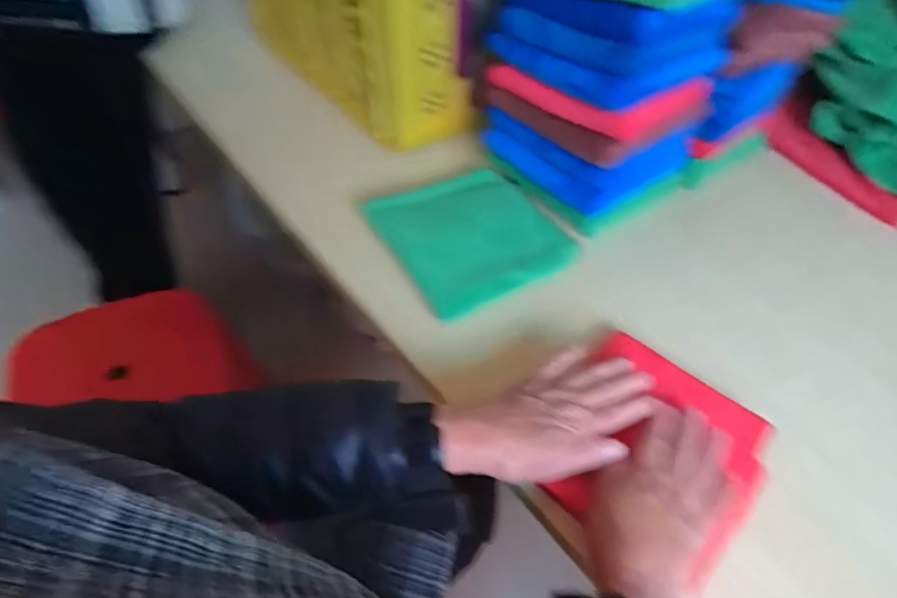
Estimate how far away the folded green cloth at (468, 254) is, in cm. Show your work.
Edges: (360, 206), (577, 253)
Real size: about 23.5 cm
Size in pixels = sqrt((577 - 360)^2 + (253 - 206)^2) = 222 px
Focal length: about 540 px
Distance from the camera = focal length * real size / size in pixels = 540 * 23.5 / 222 = 57.2 cm
